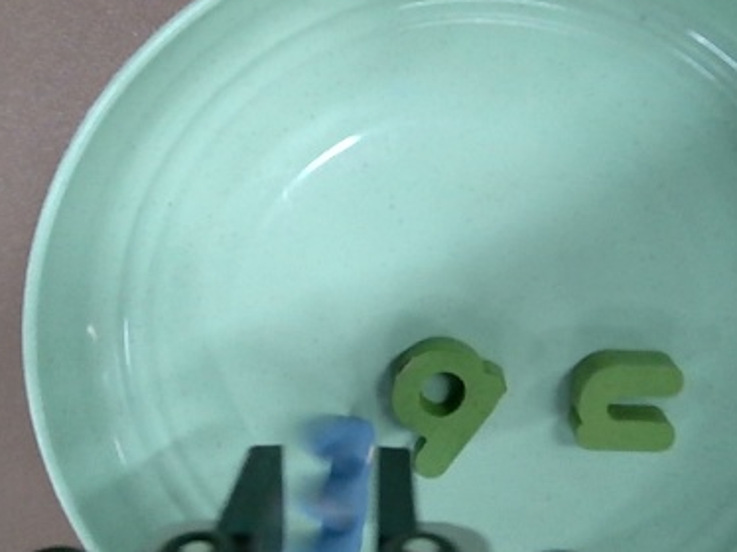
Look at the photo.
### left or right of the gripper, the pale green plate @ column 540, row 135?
Pretty sure it's right.

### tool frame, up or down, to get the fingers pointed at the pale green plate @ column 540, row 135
Move the gripper up.

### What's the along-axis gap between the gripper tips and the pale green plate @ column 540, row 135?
About 16 mm along the axis.

